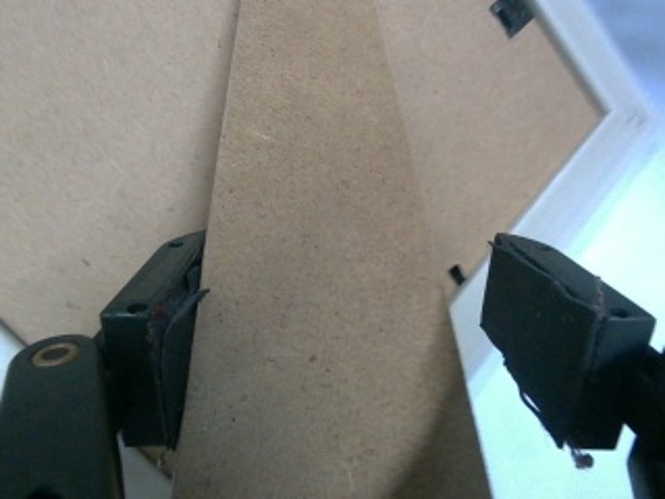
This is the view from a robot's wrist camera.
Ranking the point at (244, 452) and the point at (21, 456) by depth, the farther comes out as the point at (244, 452).
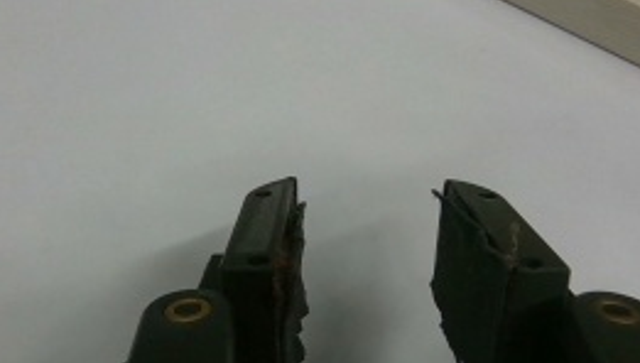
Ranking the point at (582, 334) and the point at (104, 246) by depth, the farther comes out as the point at (104, 246).
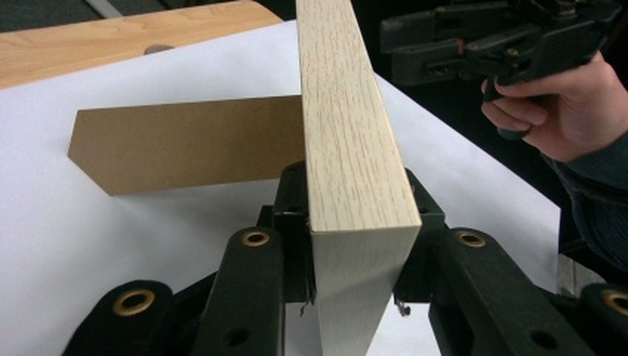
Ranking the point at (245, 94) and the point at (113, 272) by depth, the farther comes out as the point at (245, 94).
